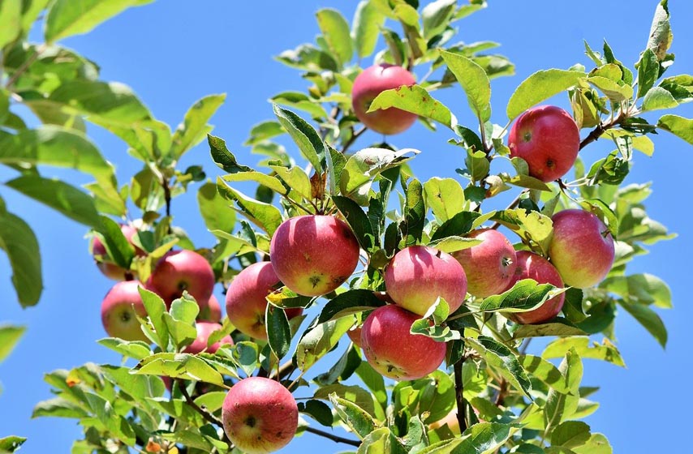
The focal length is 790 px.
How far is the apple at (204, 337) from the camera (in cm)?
285.8
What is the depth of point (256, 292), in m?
2.447
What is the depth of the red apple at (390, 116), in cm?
348.8
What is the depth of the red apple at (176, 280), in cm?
309.8
